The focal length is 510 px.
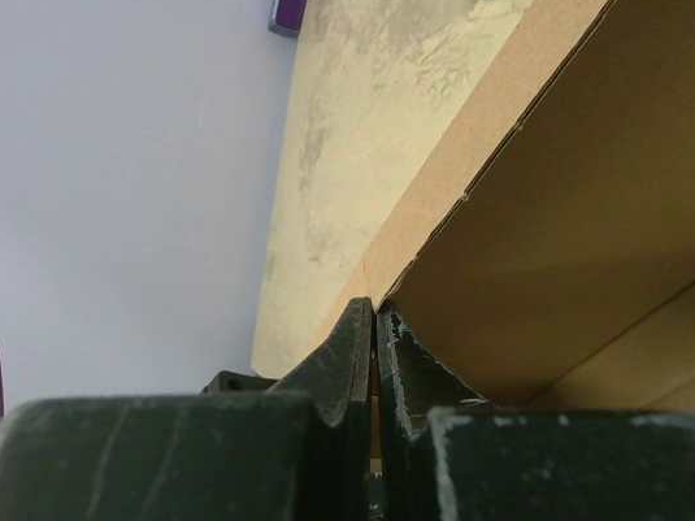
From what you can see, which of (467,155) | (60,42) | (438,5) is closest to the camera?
(467,155)

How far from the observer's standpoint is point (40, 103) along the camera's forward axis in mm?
680

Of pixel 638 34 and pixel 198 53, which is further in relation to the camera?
pixel 198 53

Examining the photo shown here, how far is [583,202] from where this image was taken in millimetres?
127

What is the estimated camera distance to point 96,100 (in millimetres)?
704

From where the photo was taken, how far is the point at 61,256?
69.4 cm

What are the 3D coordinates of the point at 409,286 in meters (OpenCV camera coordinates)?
(0.016, 0.007, 0.133)

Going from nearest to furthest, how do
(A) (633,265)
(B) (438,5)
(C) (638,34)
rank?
(C) (638,34)
(A) (633,265)
(B) (438,5)

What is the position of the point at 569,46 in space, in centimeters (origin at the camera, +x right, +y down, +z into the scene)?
(4.2, -4.0, 9.2)

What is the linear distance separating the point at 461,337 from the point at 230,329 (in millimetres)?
657

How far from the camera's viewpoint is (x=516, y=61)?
0.346 ft

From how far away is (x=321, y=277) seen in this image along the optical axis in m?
0.55

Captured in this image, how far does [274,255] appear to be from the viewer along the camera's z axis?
0.72 metres

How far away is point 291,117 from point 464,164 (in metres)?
0.66

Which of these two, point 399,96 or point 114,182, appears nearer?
point 399,96

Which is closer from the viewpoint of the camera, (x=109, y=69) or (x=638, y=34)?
(x=638, y=34)

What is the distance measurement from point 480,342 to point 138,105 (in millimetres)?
690

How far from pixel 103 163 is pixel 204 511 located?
30.19 inches

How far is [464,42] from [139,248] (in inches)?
21.54

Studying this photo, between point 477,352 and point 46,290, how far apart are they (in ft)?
2.20

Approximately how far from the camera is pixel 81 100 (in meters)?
0.70

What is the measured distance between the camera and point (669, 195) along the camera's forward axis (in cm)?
13.4

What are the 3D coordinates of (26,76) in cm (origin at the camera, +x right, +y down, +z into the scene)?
(-41.2, -23.8, 67.3)
